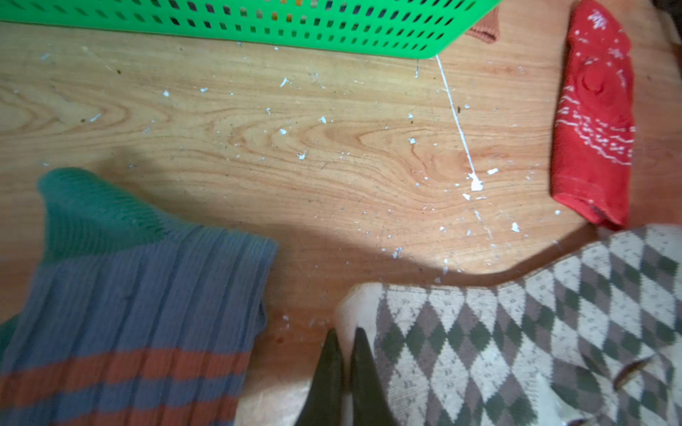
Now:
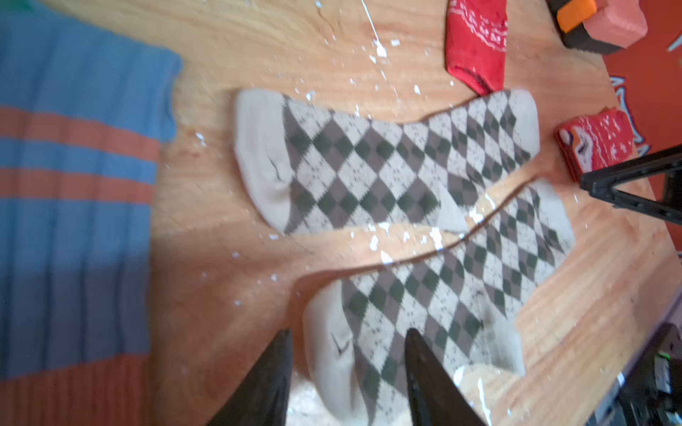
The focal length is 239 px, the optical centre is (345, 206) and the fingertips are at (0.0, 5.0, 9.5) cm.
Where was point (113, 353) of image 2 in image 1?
out of view
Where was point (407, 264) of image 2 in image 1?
out of view
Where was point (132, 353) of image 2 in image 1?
out of view
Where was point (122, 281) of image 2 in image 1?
out of view
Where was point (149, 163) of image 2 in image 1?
[239, 376]
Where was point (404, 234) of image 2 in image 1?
out of view
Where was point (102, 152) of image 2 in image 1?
[201, 382]
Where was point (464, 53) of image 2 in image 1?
[578, 180]
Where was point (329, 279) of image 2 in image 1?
out of view
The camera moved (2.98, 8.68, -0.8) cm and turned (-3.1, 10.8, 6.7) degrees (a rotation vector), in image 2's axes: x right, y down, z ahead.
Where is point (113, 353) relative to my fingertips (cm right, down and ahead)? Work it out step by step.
In image 1: out of view, so can't triangulate
Depth by eye ~ 9.2 cm
Right of the camera ~ -9.0 cm
Down from the camera ~ 5.3 cm
Offset = (right, down, depth) - fingertips = (-9.0, 5.3, 9.2) - (0.0, 5.0, 9.5) = (-9.0, 0.3, -0.3) cm
Would the fingertips close on that exact spot? no
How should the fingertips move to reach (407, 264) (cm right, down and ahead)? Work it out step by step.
In image 1: out of view, so can't triangulate
Depth by eye ~ 16.7 cm
Right of the camera ~ 4.4 cm
Down from the camera ~ 3.8 cm
Offset = (right, down, depth) - fingertips = (4.4, 3.8, 16.7) - (0.0, 5.0, 9.5) = (4.4, -1.2, 7.2) cm
Would the fingertips close on that exact spot? no
